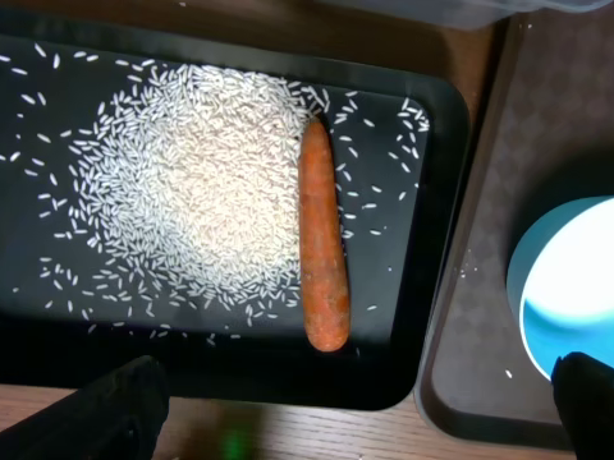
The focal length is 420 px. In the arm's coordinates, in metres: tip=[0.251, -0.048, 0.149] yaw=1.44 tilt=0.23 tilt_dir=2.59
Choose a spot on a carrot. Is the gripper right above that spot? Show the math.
Carrot: at (324, 281)
Spot straight below the gripper: (332, 231)
Gap right in the image ≈ -0.005 m
Gap up in the image ≈ -0.028 m
Image right, in the arm's axes = (cos(yaw), sin(yaw)) = (cos(1.44), sin(1.44)) = (0.130, 0.991)
Image up, in the arm's axes = (-sin(yaw), cos(yaw)) = (-0.991, 0.130)
Move = gap right × image right + gap up × image up = -0.005 × (0.130, 0.991) + (-0.028) × (-0.991, 0.130) = (0.027, -0.009) m
Goal = tip + move = (0.251, -0.048) + (0.027, -0.009) = (0.278, -0.057) m
Distance to move = √(0.027² + (-0.009)²) = 0.028 m
Lined up (within 0.02 m)? 0.028 ≥ 0.02, so no
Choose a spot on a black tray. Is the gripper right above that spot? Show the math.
Black tray: at (12, 345)
Spot straight below the gripper: (332, 231)
Gap right in the image ≈ -0.189 m
Gap up in the image ≈ -0.071 m
Image right, in the arm's axes = (cos(yaw), sin(yaw)) = (cos(1.44), sin(1.44)) = (0.130, 0.991)
Image up, in the arm's axes = (-sin(yaw), cos(yaw)) = (-0.991, 0.130)
Move = gap right × image right + gap up × image up = -0.189 × (0.130, 0.991) + (-0.071) × (-0.991, 0.130) = (0.046, -0.197) m
Goal = tip + move = (0.251, -0.048) + (0.046, -0.197) = (0.297, -0.245) m
Distance to move = √(0.046² + (-0.197)²) = 0.202 m
Lined up (within 0.02 m)? 0.202 ≥ 0.02, so no
